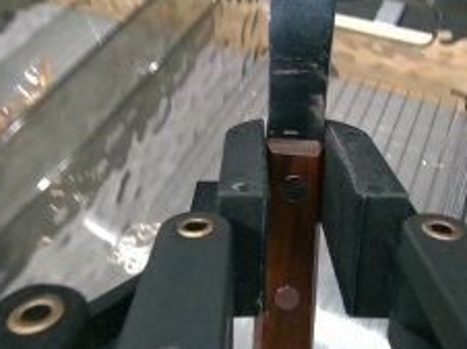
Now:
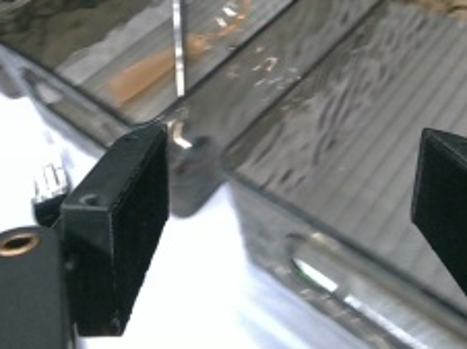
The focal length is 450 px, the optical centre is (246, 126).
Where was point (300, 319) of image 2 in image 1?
out of view
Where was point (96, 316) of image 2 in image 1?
on the gripper
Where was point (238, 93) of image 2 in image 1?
out of view
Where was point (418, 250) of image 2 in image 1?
hidden
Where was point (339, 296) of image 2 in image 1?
out of view
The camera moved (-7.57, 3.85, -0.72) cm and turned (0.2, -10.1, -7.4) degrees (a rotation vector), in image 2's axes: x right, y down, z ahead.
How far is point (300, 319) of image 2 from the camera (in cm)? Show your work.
Same point in image 1: out of view, so can't triangulate
Estimated depth ≈ 19.9 cm
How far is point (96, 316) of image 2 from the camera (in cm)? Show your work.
Same point in image 1: it moves with the camera, so can't triangulate
Estimated depth ≈ 7.1 cm
